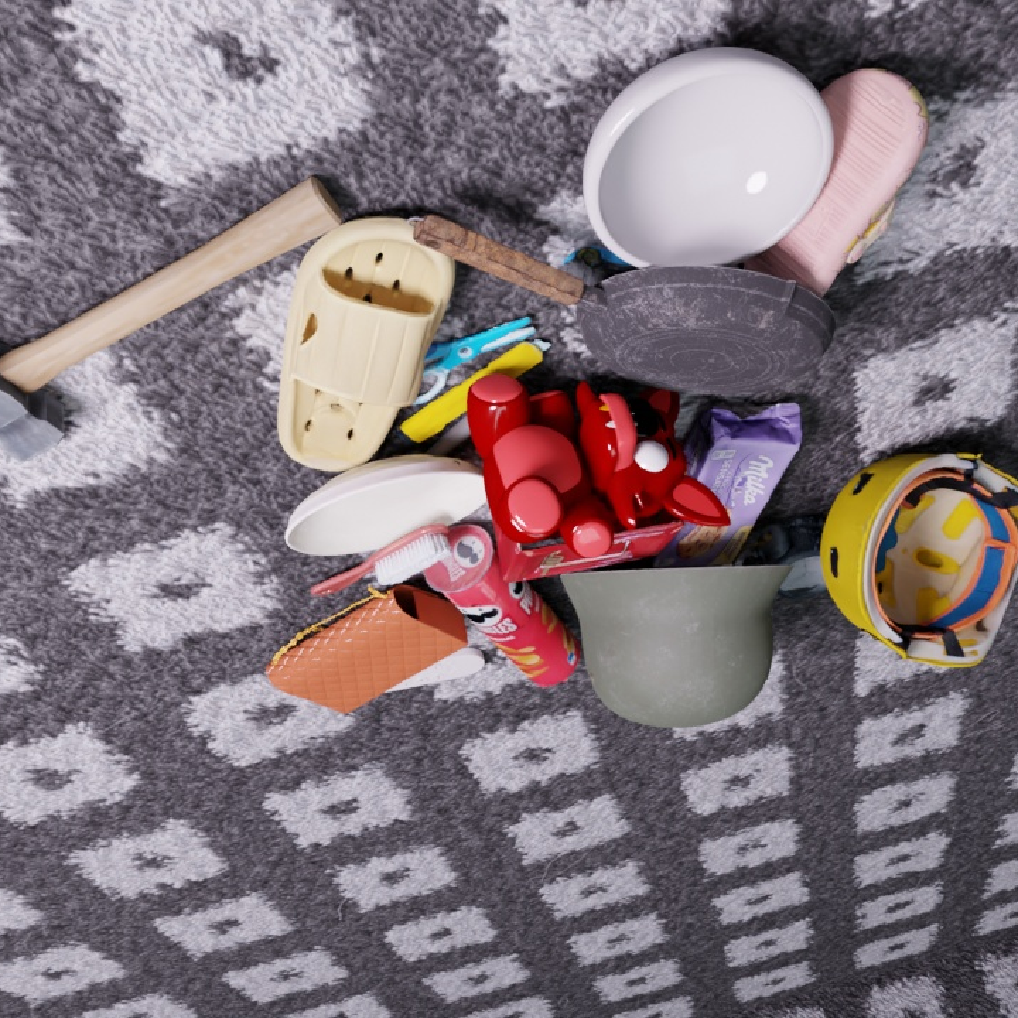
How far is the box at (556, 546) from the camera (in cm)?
117.7
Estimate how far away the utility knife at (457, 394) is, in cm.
108.3
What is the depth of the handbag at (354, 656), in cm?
129.5
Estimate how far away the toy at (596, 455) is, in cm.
106.2
